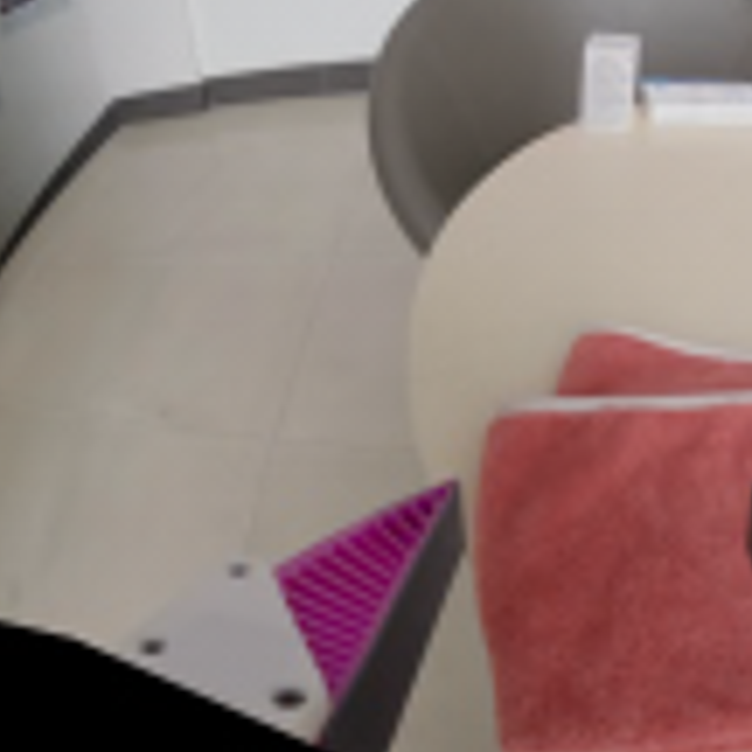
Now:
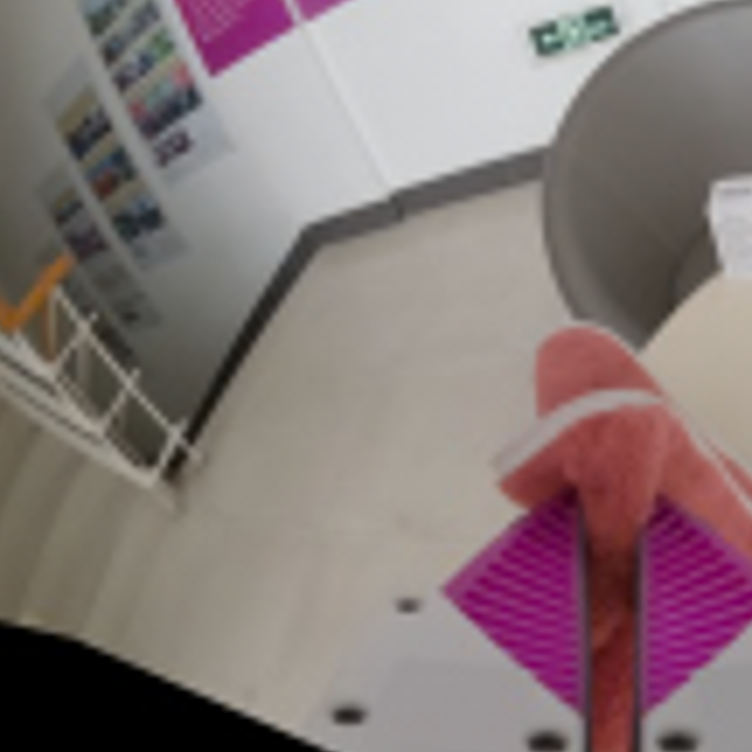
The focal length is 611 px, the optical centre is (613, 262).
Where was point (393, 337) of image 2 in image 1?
[175, 223]
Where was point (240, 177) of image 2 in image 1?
[67, 38]
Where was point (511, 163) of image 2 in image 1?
[326, 70]
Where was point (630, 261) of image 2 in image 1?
[446, 151]
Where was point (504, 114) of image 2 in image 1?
[331, 19]
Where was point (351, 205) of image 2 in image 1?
[160, 85]
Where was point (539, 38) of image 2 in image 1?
out of view
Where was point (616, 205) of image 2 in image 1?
[443, 95]
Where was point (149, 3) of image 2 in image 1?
out of view
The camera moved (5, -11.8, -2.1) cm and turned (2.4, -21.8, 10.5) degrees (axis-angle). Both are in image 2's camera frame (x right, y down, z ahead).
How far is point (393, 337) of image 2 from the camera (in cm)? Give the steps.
Match in image 1: (175, 223)
Lens distortion: too large to triangulate
Depth ≈ 206.4 cm
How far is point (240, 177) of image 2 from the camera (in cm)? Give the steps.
Match in image 1: (67, 38)
Lens distortion: too large to triangulate
Depth ≈ 273.7 cm
